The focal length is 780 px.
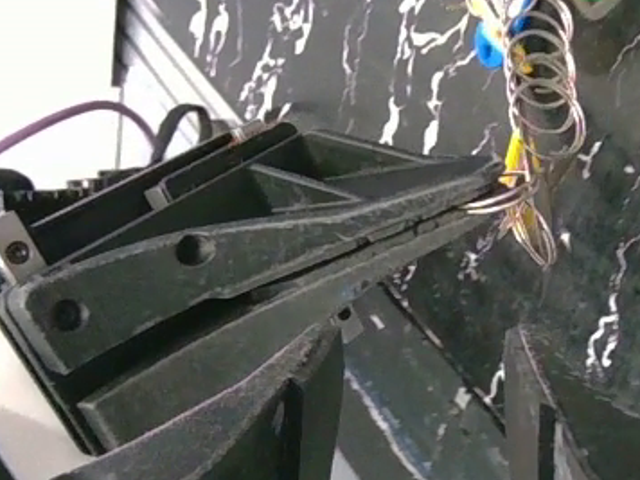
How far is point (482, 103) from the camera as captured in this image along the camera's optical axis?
340 mm

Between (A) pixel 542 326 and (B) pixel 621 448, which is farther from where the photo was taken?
(A) pixel 542 326

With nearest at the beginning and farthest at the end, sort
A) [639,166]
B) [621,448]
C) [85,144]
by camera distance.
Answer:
1. [621,448]
2. [639,166]
3. [85,144]

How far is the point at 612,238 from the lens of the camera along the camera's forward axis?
0.283 meters

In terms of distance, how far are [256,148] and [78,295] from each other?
75 mm

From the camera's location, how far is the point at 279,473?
0.098 metres

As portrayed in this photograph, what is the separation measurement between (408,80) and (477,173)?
205mm

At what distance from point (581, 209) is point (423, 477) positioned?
18.7 cm

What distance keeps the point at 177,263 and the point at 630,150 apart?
0.168 meters

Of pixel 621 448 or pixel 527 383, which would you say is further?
pixel 527 383

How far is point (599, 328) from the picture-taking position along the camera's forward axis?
294 mm

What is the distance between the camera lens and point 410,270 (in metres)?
0.403

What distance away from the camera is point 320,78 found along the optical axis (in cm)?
46.3

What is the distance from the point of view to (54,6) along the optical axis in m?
0.718

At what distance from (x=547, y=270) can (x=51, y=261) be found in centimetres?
19.0

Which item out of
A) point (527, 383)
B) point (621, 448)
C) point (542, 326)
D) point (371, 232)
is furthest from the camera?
point (542, 326)

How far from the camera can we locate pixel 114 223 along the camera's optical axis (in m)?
0.236

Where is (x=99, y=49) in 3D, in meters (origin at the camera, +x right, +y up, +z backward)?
(-0.195, 0.173, -0.755)

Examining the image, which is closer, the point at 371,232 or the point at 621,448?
the point at 621,448

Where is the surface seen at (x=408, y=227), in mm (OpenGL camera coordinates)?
(23, 3, -198)

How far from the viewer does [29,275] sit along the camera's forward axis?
211 millimetres

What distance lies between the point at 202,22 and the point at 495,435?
39.2cm

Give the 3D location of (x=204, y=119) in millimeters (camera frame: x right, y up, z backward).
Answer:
(-76, 82, -555)
